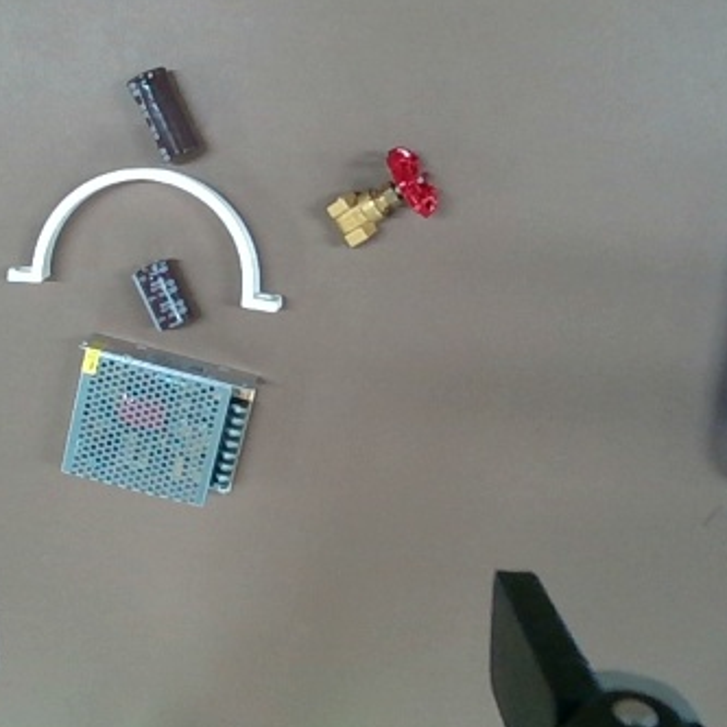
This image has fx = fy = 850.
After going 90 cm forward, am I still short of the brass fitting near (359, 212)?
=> No.
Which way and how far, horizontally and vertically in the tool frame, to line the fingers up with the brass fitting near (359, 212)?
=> Right: 0.054 m, up: 0.083 m.
